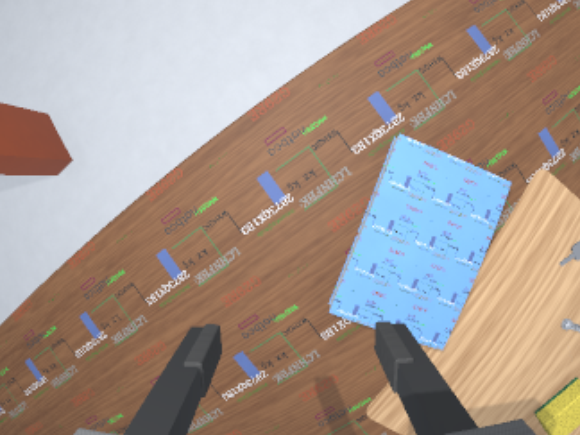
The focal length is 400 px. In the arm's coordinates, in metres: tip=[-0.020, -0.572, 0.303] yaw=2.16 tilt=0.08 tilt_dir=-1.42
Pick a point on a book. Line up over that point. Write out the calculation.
Book: pixel (419, 242)
Going straight down, the gripper lands at: (314, 236)
Gap right in the image ≈ 0.120 m
Gap up in the image ≈ -0.004 m
Image right, in the arm's axes = (cos(yaw), sin(yaw)) = (cos(2.16), sin(2.16)) = (-0.556, 0.831)
Image up, in the arm's axes = (-sin(yaw), cos(yaw)) = (-0.831, -0.556)
Move = gap right × image right + gap up × image up = 0.120 × (-0.556, 0.831) + (-0.004) × (-0.831, -0.556) = (-0.063, 0.102) m
Target = tip + move = (-0.020, -0.572) + (-0.063, 0.102) = (-0.083, -0.470) m
Distance to move = √((-0.063)² + 0.102²) = 0.120 m
Lined up before the move (within 0.02 m)? 0.120 ≥ 0.02, so no
